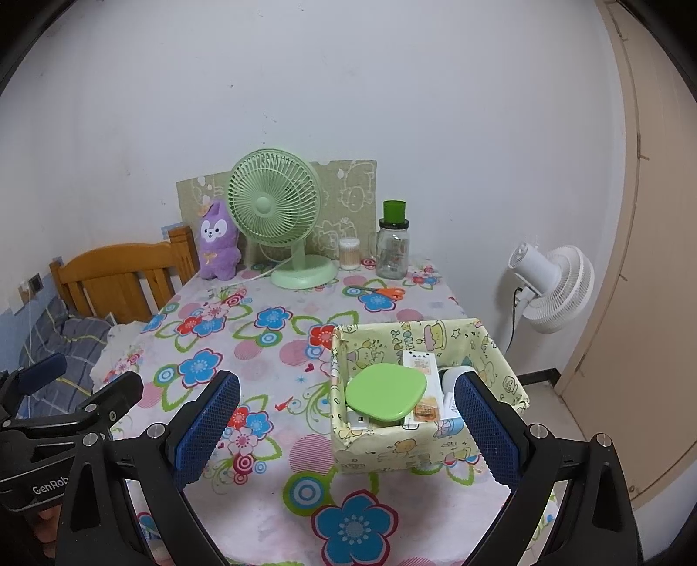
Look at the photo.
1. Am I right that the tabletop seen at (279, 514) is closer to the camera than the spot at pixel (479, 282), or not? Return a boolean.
True
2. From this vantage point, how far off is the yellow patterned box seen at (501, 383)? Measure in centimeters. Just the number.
25.5
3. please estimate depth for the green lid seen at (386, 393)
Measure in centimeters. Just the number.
26.8
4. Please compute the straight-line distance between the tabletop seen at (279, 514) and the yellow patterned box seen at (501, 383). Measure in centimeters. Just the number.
28.1
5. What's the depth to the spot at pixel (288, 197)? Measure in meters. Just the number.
0.478
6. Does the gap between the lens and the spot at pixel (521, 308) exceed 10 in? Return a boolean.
True
